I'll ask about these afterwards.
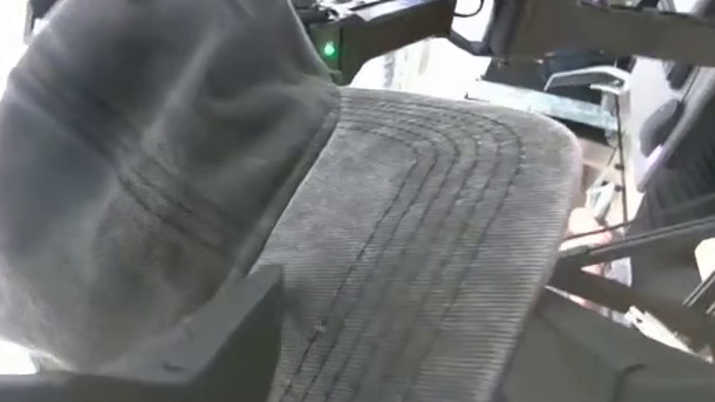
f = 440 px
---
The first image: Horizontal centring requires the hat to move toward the right.
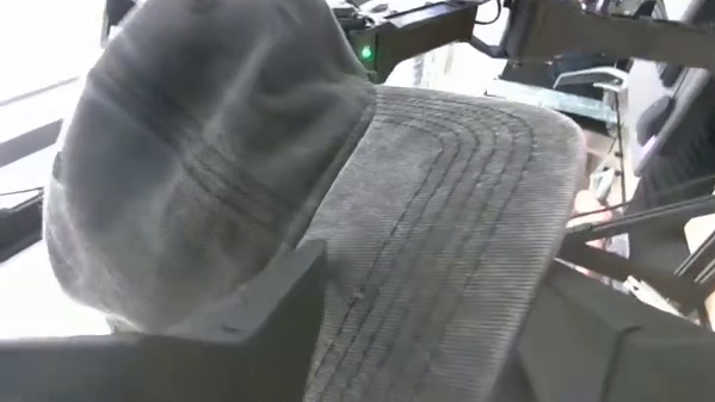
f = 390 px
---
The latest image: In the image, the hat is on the left.
